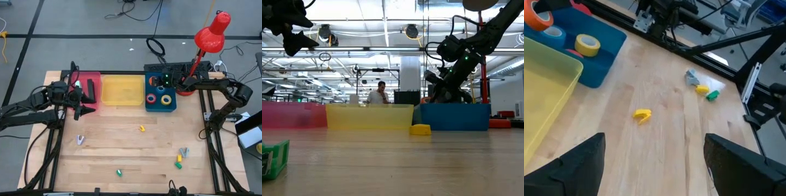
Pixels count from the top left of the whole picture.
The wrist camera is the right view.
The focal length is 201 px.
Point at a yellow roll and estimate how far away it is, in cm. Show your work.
Position in the image: (587, 45)
Endpoints: (575, 42), (598, 49)
Size in the image = √((598 - 575)² + (49 - 42)²) = 24 px
Physical size ≈ 5.9 cm
Depth = focal length · physical size / size in the image = 201 · 5.9 / 24 = 49.4 cm
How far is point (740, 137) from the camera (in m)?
0.535
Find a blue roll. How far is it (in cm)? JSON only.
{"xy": [553, 33], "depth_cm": 47.3}
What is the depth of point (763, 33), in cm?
63.2
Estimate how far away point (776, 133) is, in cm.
227.5
